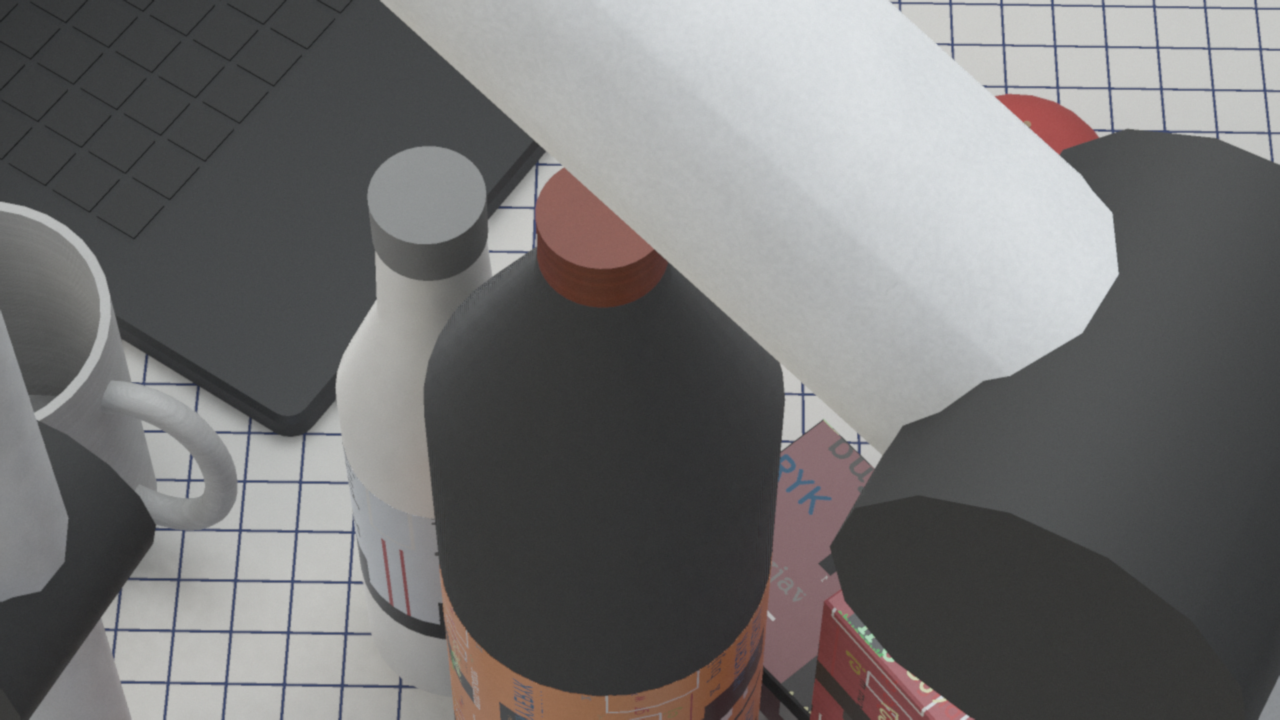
### When you look at this photo, can you tell me which of the two, the surface at (27, 301) or the bottle at (601, 483), is positioned farther away from the camera that took it? Answer in a sentence.
Depth comparison of the surface at (27, 301) and the bottle at (601, 483): the farther is the surface at (27, 301).

### Need to know the nearer one: the surface at (1263, 153) or the surface at (608, 224). Answer in a sentence.
When the surface at (1263, 153) and the surface at (608, 224) are compared by distance to the camera, the closer is the surface at (608, 224).

### Is the surface at (1213, 205) less than 28 cm away from where the picture was taken? Write 1 for yes and 0 for no.
0

